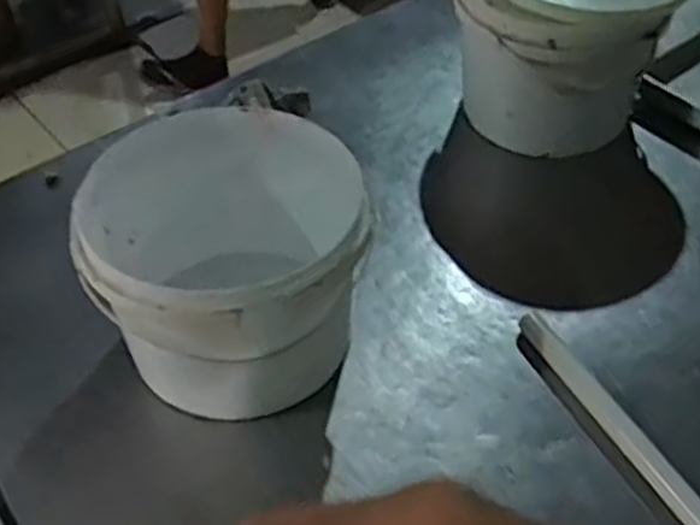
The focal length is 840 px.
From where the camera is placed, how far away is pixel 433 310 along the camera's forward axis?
78.7 cm

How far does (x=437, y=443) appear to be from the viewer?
687 millimetres

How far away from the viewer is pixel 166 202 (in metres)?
0.740

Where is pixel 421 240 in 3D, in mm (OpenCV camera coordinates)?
(71, -22, 840)

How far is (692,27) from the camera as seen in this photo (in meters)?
1.063

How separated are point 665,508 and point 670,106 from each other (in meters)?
0.480

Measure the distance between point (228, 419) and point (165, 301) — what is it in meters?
0.160

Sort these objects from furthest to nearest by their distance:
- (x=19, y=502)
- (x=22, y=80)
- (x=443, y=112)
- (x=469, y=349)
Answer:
(x=22, y=80) → (x=443, y=112) → (x=469, y=349) → (x=19, y=502)

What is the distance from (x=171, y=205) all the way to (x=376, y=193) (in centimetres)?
24.0

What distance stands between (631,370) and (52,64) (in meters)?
2.182

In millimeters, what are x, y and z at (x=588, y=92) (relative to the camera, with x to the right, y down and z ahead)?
(233, -167, 817)

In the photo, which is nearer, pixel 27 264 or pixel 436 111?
pixel 27 264

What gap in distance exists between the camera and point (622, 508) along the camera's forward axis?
0.649m

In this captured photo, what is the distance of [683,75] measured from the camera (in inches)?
40.30

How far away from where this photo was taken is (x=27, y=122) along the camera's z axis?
2.312 meters

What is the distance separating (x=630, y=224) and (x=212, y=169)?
0.403m

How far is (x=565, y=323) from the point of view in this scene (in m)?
0.778

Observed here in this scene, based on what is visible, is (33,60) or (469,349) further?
(33,60)

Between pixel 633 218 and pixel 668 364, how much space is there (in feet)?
0.528

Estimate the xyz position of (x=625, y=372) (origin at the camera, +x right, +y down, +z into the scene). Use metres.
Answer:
(0.244, 0.097, 0.735)

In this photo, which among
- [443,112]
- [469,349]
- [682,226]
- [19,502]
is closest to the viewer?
[19,502]

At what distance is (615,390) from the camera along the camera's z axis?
0.730m

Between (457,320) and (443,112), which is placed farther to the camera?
(443,112)
